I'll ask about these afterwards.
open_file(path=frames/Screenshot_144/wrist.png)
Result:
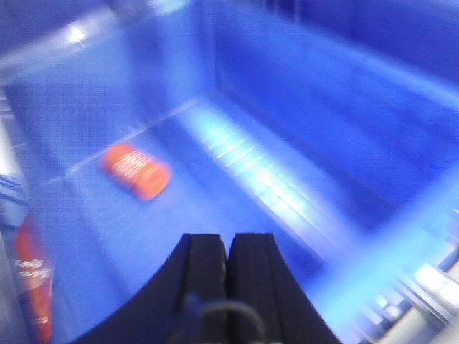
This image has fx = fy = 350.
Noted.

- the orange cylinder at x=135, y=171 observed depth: 46.9 centimetres.
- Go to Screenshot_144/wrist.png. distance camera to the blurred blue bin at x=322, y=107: 42.5 centimetres.
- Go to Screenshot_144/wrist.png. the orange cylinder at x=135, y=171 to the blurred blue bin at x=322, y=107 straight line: 25.1 centimetres.
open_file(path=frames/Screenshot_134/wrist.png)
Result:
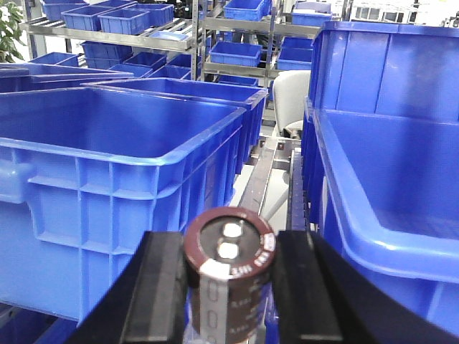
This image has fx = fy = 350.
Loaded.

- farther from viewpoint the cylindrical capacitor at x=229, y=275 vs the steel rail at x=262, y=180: The steel rail.
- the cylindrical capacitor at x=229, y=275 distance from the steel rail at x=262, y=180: 61.4 centimetres.
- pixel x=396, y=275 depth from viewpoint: 16.9 centimetres.
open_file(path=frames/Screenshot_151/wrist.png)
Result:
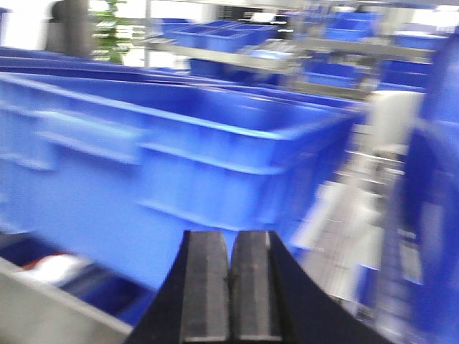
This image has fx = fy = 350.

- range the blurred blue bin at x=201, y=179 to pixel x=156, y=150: 4.5 centimetres.
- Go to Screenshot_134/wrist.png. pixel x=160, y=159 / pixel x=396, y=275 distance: 17.0 centimetres.
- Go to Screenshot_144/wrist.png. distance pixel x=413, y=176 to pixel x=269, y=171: 17.5 centimetres.
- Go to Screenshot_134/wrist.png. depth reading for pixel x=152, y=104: 65.2 centimetres.
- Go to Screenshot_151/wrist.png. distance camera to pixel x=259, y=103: 65.9 centimetres.
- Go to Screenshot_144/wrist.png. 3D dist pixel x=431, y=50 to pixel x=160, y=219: 37.7 centimetres.
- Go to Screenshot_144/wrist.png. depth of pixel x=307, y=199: 43.7 centimetres.
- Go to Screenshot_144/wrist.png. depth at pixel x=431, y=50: 40.6 centimetres.
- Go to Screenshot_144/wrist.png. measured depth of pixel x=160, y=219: 45.0 centimetres.
